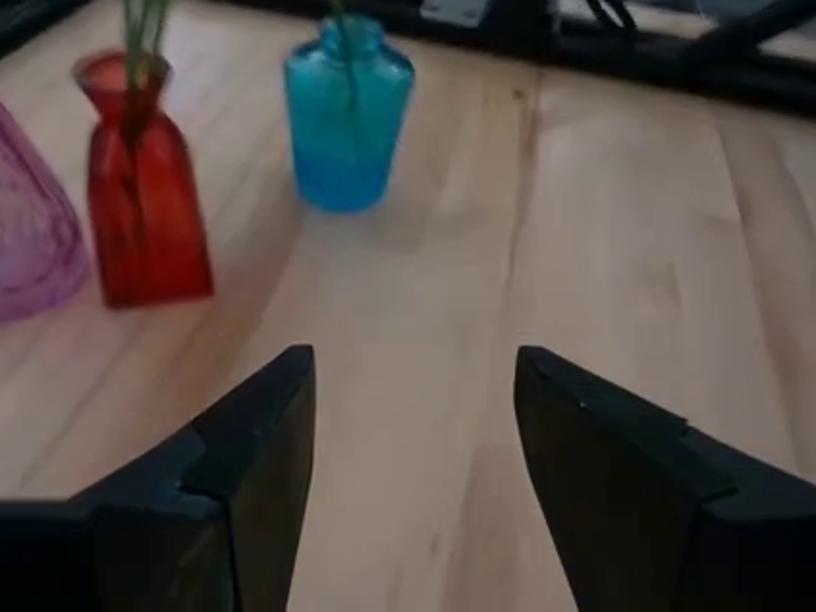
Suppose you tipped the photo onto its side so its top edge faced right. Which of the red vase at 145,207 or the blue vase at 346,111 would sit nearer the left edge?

the red vase

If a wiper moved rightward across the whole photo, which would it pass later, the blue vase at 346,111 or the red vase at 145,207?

the blue vase

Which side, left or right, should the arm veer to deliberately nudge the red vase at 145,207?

left

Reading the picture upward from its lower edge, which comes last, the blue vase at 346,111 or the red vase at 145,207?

the blue vase

